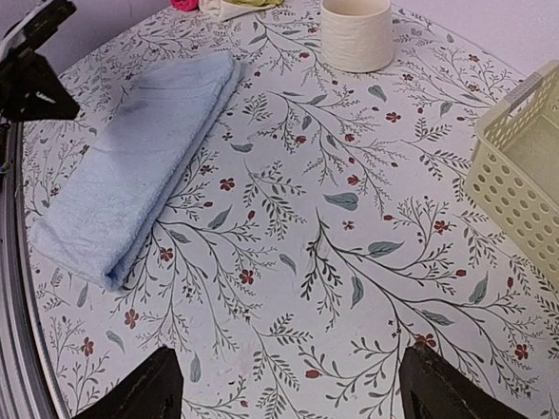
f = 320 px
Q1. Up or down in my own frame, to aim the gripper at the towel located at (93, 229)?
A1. down

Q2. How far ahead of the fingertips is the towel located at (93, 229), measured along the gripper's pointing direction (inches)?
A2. 8.9

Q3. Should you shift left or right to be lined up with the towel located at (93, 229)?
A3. left

